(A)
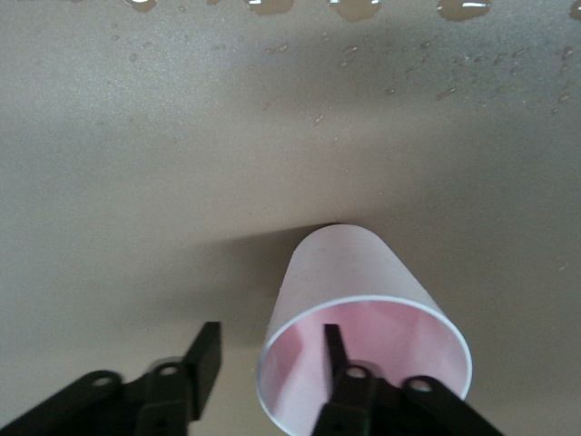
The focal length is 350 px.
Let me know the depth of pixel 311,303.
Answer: 11.5 cm
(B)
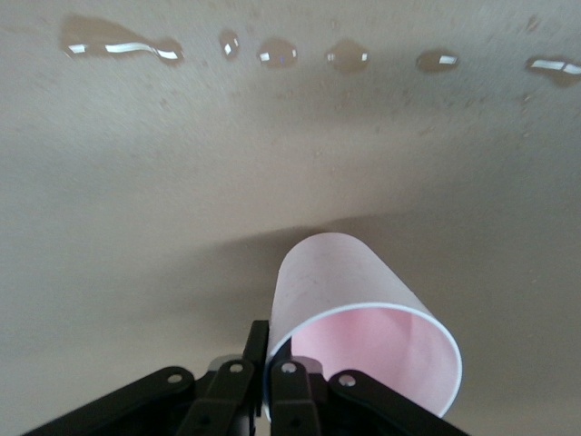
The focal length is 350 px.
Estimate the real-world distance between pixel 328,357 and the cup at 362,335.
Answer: 2.2 cm
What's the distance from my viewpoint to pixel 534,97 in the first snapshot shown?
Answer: 16.7 cm
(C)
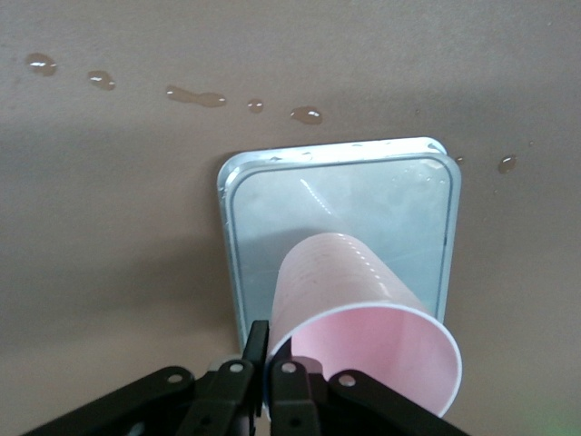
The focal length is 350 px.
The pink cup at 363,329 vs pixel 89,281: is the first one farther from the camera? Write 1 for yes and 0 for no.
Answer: 0
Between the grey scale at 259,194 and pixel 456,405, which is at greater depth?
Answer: pixel 456,405
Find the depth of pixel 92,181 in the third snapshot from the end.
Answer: 18.5 cm
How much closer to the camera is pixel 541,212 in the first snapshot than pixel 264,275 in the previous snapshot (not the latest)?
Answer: 4.0 cm
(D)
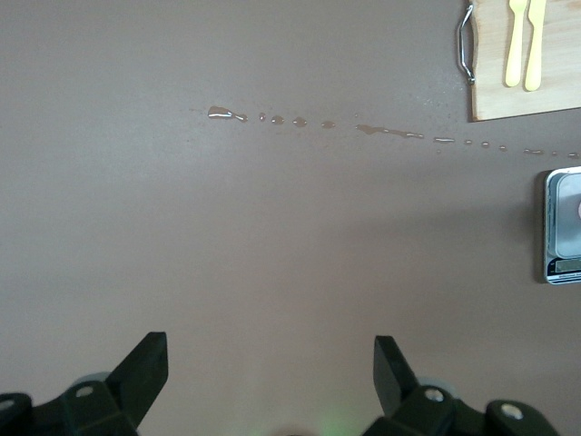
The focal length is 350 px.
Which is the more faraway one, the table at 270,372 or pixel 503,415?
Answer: the table at 270,372
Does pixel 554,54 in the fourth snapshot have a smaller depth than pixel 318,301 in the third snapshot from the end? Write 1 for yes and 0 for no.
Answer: 0
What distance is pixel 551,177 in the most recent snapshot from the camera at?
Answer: 57.6 cm
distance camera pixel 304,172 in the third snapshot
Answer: 19.8 cm
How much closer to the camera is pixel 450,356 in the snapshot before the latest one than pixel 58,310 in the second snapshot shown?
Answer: 10.7 cm
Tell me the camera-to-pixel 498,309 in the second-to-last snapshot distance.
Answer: 30.2 cm
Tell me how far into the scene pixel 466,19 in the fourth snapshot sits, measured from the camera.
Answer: 54.3 cm
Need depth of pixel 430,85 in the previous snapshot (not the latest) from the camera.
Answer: 22.7 cm
